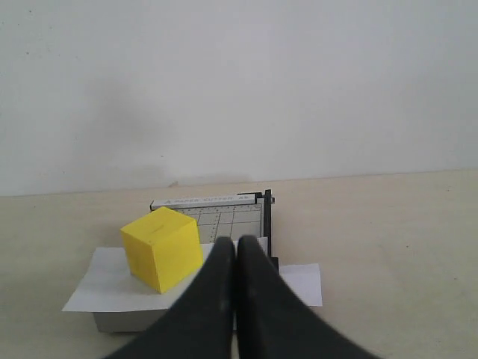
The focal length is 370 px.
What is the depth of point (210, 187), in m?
0.700
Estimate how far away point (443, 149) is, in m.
0.638
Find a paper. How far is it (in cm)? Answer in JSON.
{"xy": [108, 288], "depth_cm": 40.6}
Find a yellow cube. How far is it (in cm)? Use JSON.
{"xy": [161, 241], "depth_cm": 37.6}
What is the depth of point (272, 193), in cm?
65.0
